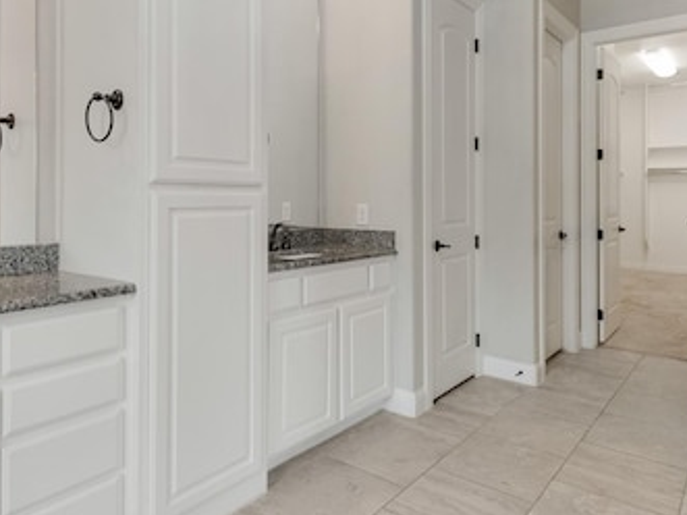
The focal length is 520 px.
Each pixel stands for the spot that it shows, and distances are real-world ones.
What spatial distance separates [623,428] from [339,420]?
1.48 meters

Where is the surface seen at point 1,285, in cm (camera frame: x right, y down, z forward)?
(-108, 8, 169)

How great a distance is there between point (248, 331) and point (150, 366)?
396 millimetres

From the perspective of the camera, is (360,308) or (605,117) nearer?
(360,308)

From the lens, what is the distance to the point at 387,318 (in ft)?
9.36

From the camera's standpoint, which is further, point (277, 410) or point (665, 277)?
point (665, 277)

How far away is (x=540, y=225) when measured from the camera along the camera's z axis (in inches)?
133

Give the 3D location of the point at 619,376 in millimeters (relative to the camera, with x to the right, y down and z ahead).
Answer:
(1835, 769, 3578)

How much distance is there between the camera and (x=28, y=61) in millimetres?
1858

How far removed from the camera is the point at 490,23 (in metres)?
3.31

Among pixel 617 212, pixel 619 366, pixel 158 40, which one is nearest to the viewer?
pixel 158 40

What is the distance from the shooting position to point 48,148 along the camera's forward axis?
1.93 meters

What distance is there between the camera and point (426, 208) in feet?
9.49

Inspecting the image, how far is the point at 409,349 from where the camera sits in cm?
289

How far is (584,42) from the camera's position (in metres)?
3.93

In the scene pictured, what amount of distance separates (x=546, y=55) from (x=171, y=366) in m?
3.18

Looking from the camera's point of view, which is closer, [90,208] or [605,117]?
[90,208]

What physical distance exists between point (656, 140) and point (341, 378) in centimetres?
738

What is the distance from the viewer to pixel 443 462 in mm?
2485

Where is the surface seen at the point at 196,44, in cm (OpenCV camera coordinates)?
(-51, -74, 173)

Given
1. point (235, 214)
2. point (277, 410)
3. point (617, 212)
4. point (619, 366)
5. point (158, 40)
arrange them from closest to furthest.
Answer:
point (158, 40) → point (235, 214) → point (277, 410) → point (619, 366) → point (617, 212)

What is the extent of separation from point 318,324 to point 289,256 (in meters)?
0.36

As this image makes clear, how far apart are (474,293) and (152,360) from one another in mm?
2285
